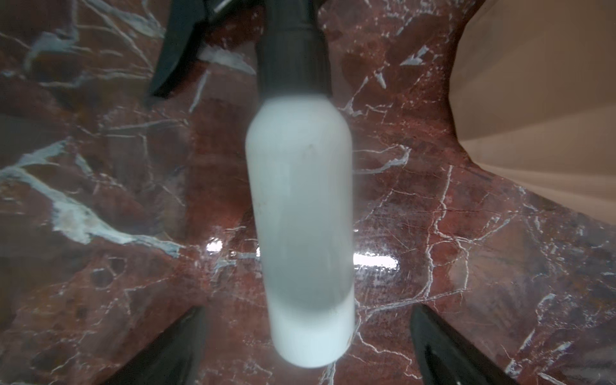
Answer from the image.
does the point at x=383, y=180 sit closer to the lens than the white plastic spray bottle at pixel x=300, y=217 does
No

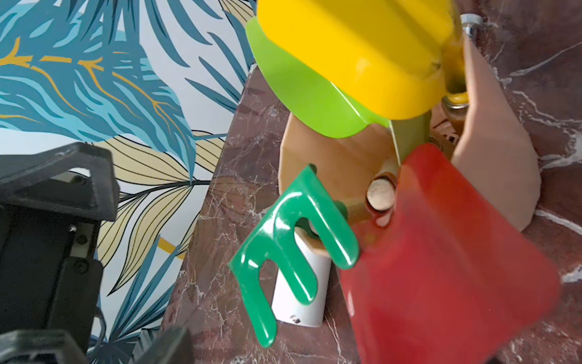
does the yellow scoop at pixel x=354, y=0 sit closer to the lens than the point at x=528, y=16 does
Yes

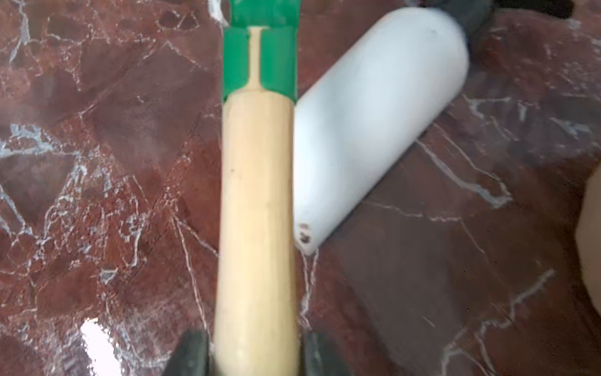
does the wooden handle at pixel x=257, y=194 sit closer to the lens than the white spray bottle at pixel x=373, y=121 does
Yes

